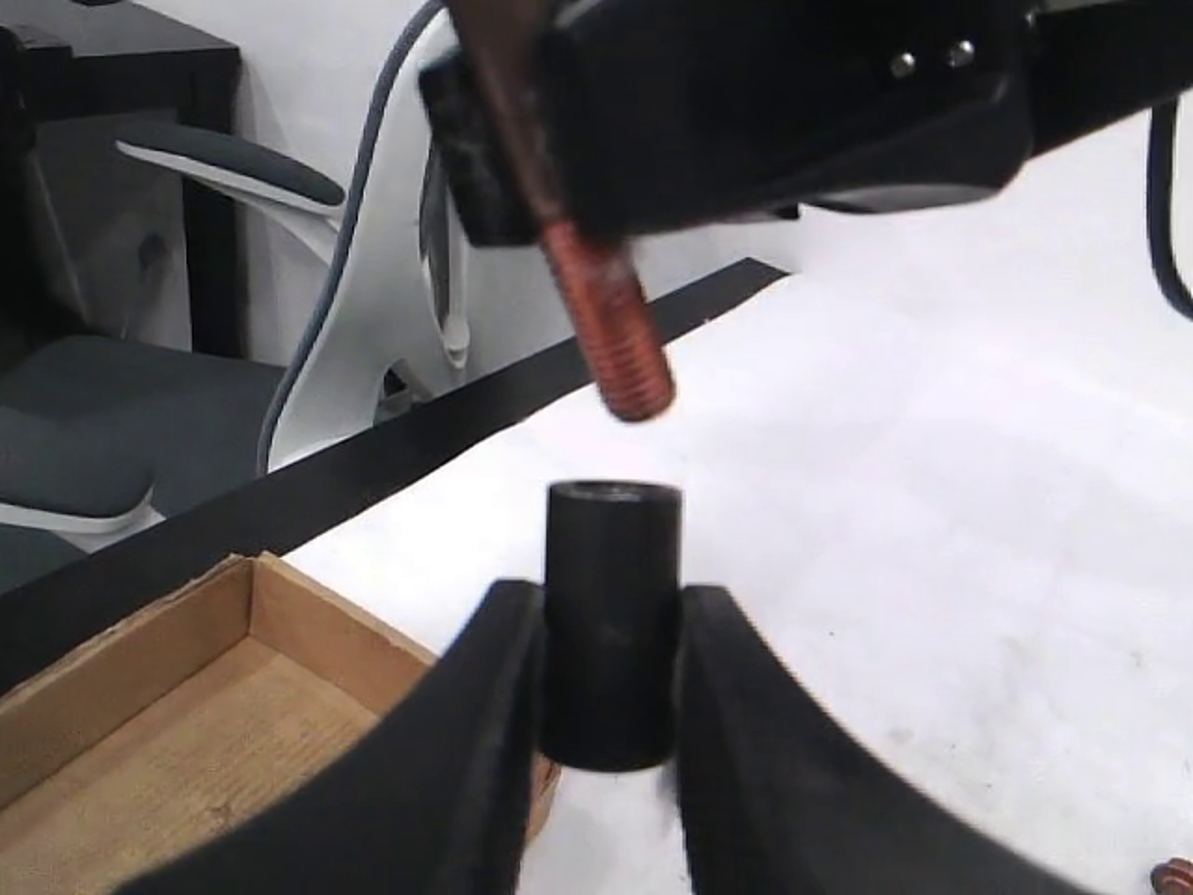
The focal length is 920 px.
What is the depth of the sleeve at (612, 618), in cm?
10.8
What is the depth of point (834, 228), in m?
0.772
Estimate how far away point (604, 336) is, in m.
0.102
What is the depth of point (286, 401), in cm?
64.3
